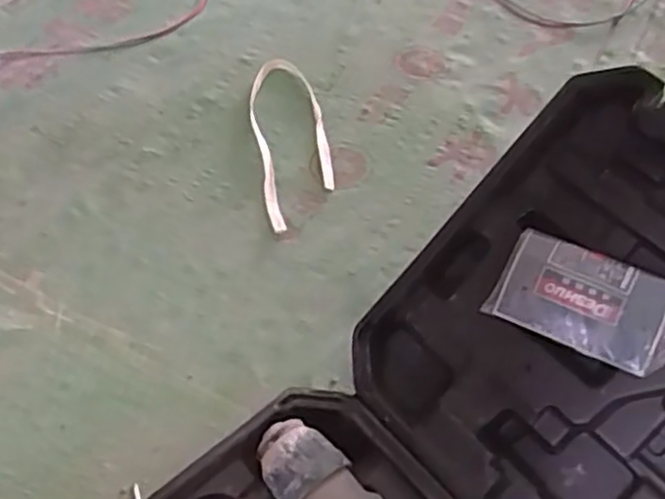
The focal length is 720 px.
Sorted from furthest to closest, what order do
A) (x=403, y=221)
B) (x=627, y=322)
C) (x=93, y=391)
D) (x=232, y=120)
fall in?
(x=232, y=120), (x=403, y=221), (x=93, y=391), (x=627, y=322)

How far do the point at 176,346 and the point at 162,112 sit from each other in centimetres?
29.9

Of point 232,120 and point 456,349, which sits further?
point 232,120

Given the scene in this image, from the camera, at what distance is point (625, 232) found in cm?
54.6

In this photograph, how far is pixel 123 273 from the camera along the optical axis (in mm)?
714

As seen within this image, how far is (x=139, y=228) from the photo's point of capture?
74.7 cm

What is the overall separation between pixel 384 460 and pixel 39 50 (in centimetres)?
67.6

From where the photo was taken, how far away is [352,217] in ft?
2.440

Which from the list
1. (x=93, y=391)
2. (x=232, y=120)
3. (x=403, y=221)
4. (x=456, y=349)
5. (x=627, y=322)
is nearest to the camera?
(x=627, y=322)

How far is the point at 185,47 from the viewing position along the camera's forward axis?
89.2 centimetres

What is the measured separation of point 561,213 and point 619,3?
0.552 m

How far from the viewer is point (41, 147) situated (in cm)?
81.1

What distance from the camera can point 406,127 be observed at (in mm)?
830

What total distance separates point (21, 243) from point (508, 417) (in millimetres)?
504

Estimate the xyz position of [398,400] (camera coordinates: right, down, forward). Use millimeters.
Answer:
(54, 124, 587)

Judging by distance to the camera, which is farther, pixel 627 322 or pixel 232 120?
pixel 232 120

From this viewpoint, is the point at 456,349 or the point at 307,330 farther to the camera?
the point at 307,330

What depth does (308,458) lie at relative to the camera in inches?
20.32

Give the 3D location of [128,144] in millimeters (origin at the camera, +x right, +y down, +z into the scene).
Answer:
(-228, -117, 809)

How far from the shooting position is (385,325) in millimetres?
598

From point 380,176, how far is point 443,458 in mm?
345

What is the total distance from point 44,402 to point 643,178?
1.747 ft

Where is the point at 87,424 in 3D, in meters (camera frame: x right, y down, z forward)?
(-0.209, 0.149, 0.618)
